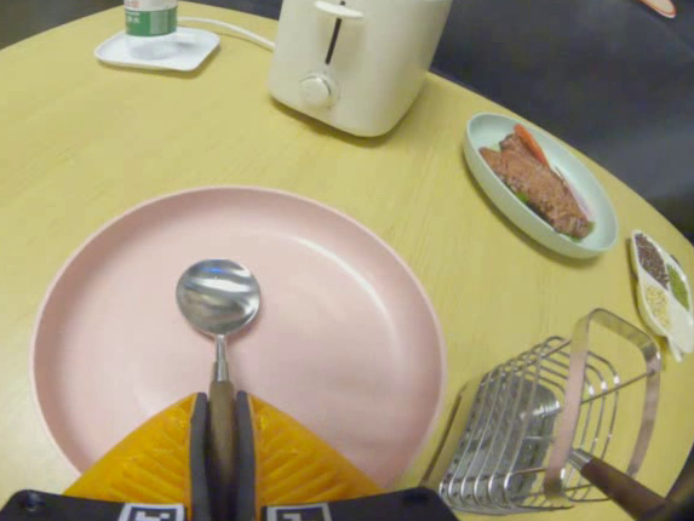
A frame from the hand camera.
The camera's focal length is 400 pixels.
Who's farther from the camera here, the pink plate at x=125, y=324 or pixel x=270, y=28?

Pixel x=270, y=28

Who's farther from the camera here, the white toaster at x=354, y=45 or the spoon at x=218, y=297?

The white toaster

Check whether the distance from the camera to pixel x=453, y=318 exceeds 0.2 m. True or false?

True

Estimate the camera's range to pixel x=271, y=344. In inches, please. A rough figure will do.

Approx. 8 in

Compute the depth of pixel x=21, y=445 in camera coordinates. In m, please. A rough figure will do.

Approx. 0.13 m

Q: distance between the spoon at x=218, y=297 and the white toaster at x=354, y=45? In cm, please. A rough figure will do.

Approx. 24 cm

